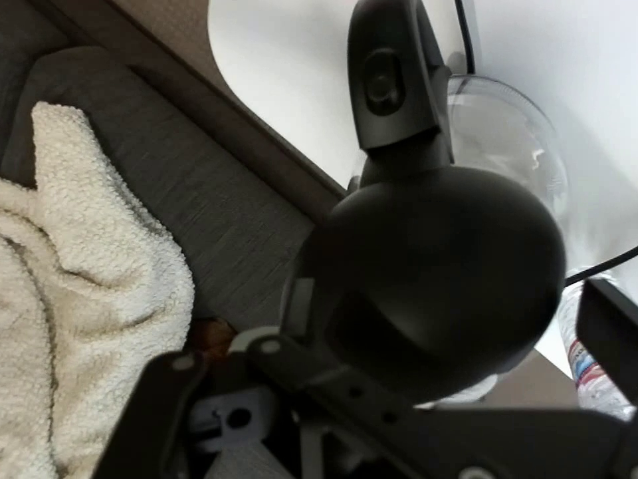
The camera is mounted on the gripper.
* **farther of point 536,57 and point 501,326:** point 536,57
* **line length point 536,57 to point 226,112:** 91cm
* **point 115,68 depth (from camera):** 95cm
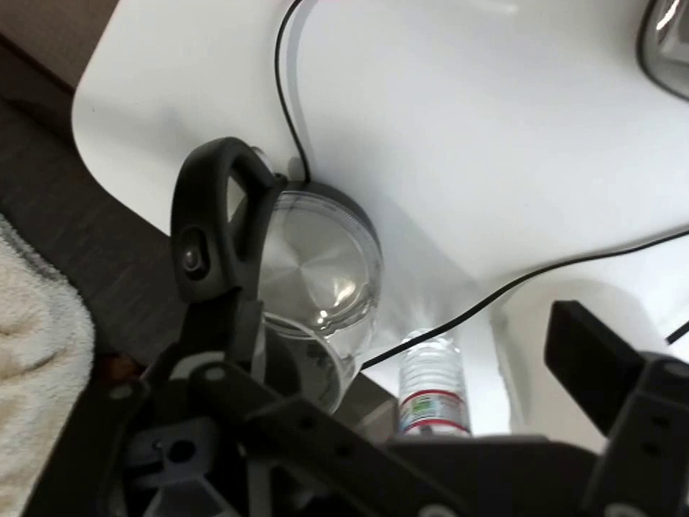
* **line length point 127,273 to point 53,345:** 18cm
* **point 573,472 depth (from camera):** 9cm
